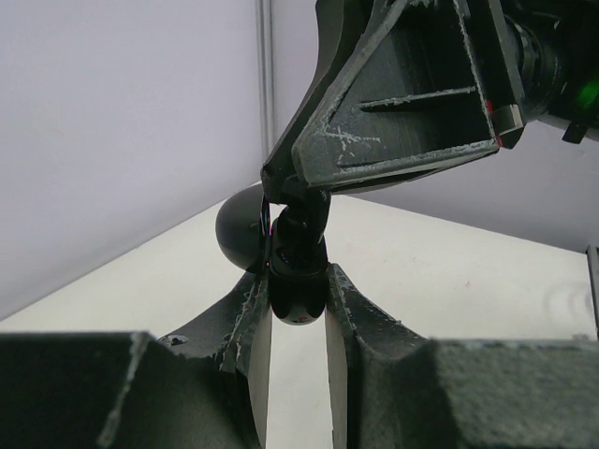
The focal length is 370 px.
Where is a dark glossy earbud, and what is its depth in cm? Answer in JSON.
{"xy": [244, 217], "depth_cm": 12.3}
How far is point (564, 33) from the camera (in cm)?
20.1
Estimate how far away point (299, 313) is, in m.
0.128
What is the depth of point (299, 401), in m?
0.396
